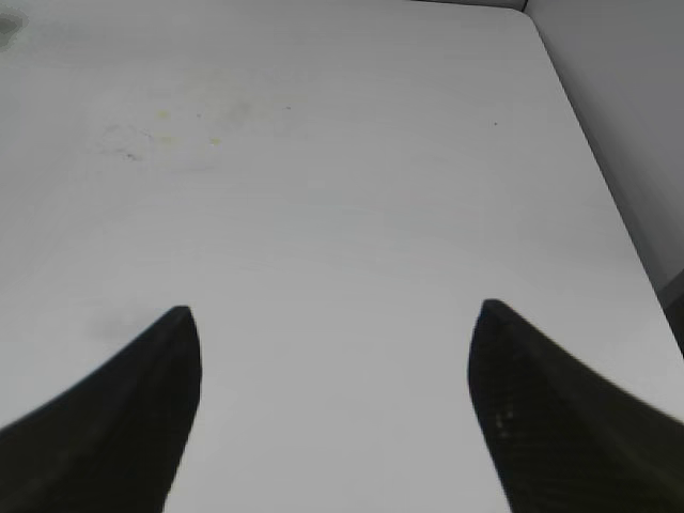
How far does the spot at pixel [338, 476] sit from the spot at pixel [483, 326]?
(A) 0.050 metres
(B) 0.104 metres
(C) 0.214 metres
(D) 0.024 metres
(C) 0.214 metres
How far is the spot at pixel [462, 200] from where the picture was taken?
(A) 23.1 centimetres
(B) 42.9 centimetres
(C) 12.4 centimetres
(B) 42.9 centimetres
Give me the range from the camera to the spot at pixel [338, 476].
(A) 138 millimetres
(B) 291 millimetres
(B) 291 millimetres
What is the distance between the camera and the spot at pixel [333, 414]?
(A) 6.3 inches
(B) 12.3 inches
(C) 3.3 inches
(B) 12.3 inches
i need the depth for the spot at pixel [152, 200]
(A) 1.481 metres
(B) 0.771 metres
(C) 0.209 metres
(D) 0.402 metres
(D) 0.402 metres
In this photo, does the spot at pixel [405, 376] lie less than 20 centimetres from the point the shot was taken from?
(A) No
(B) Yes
(A) No
